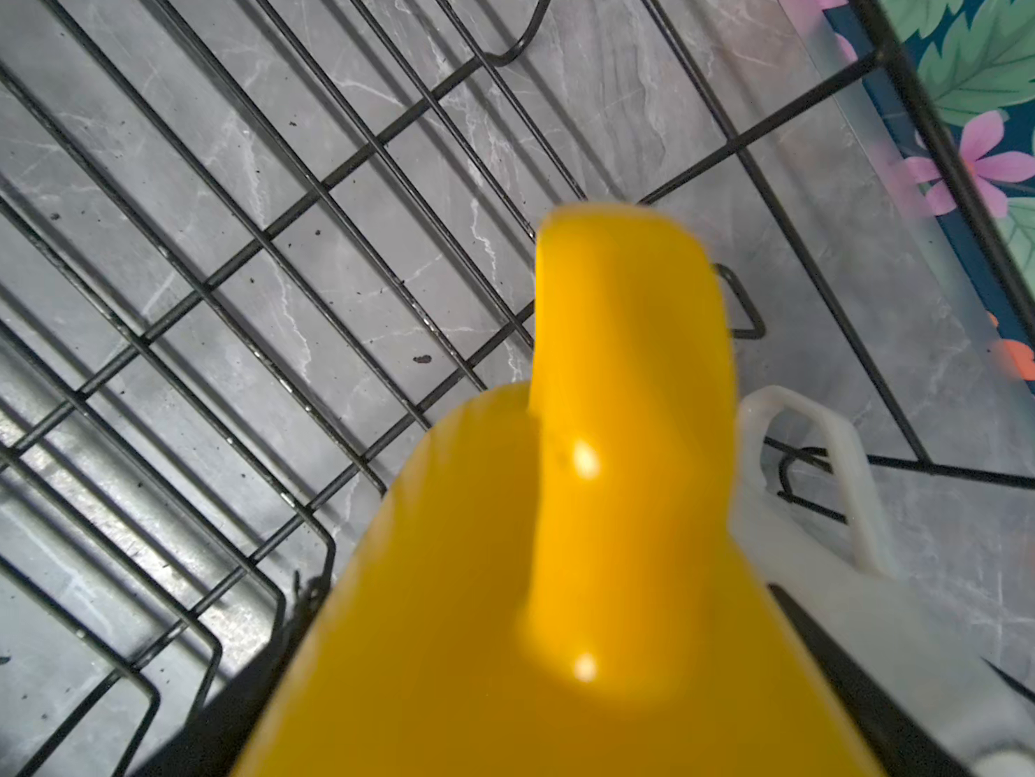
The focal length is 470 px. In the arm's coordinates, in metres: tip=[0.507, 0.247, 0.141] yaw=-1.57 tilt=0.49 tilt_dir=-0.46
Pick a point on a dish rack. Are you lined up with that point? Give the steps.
Dish rack: pixel (483, 61)
Where the gripper would land: (478, 457)
Gap right in the picture: about 0.001 m
Gap up in the picture: about 0.154 m
Picture right, in the arm's axes = (cos(yaw), sin(yaw)) = (cos(-1.57), sin(-1.57)) = (0.001, -1.000)
Picture up, in the arm's axes = (-sin(yaw), cos(yaw)) = (1.000, 0.001)
Move = gap right * picture right + gap up * picture up = 0.001 * (0.001, -1.000) + 0.154 * (1.000, 0.001) = (0.154, -0.001) m
Goal = tip + move = (0.507, 0.247) + (0.154, -0.001) = (0.661, 0.246) m
Length of the move = sqrt(0.154^2 + (-0.001)^2) = 0.154 m
Lined up (within 0.02 m)? 0.154 >= 0.02, so no
